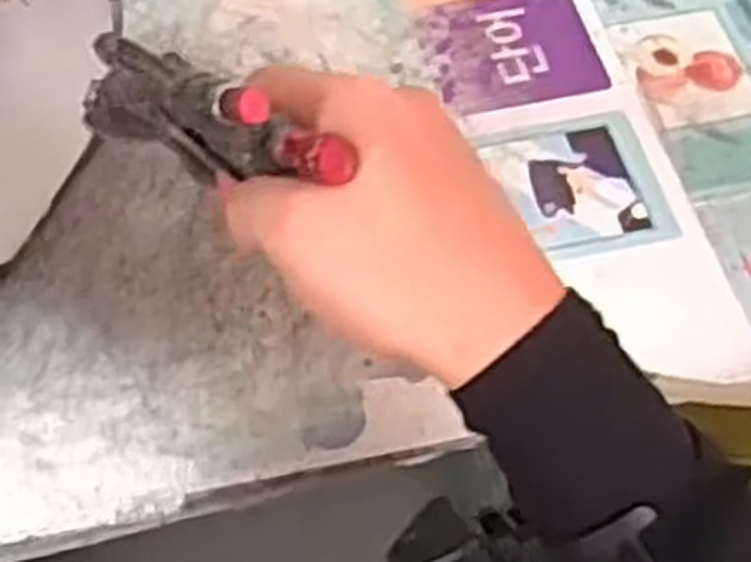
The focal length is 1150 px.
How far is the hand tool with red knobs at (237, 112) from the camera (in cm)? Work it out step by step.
Edge pixels: (98, 78), (350, 181)
Actual size ≈ 9.0 cm
Apparent size = √((350 - 98)² + (181 - 78)²) = 272 px
Distance = focal length · actual size / apparent size = 1150 · 9.0 / 272 = 38.1 cm
